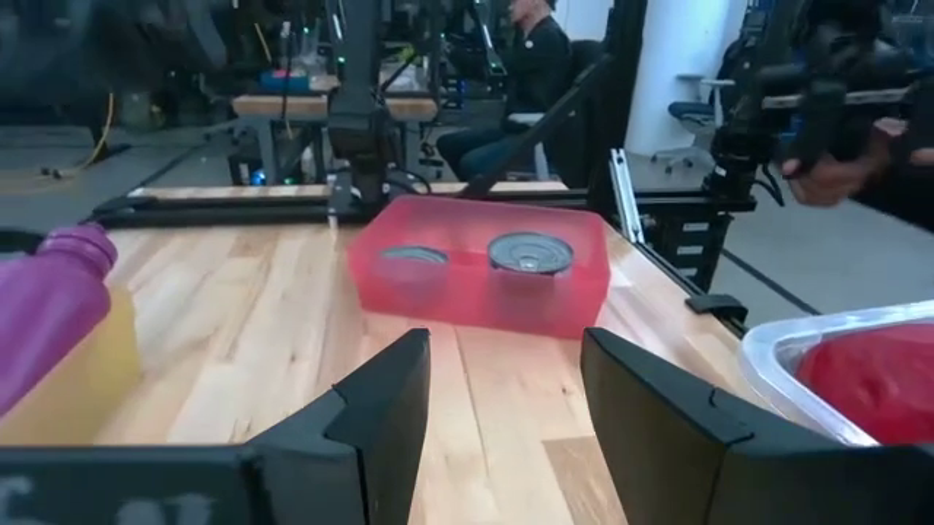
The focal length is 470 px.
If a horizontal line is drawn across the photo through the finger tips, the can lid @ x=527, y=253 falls above it.
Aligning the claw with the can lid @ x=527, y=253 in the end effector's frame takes 4.5 cm to the right and 9.1 cm down.
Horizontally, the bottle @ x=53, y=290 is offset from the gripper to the left.
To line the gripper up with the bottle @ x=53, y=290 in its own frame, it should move 29.4 cm to the left and 6.8 cm down.
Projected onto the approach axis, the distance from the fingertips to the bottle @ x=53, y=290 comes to 19.5 cm.
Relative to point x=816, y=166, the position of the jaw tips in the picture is lower.
